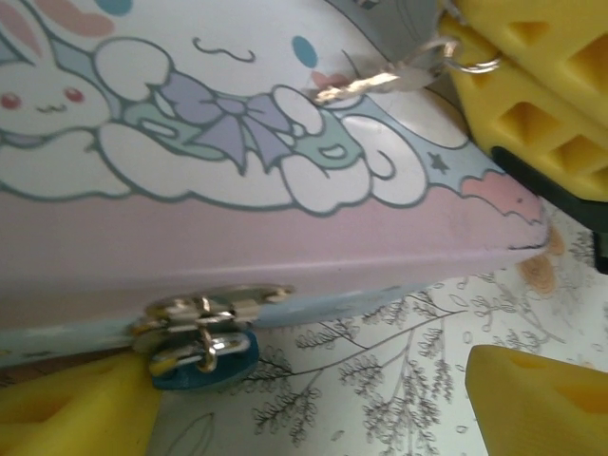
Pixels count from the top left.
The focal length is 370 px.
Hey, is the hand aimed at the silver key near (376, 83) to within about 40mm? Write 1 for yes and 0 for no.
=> 0
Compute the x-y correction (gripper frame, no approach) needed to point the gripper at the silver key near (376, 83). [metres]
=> right 0.013 and up 0.066
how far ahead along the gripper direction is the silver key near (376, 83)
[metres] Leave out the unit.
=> 0.013
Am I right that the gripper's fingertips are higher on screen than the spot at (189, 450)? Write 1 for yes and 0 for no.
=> 1
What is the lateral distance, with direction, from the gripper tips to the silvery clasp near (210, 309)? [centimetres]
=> left 1.8
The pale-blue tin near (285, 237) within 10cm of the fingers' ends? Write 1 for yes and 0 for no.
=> 1
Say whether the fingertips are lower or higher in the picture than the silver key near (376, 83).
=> lower
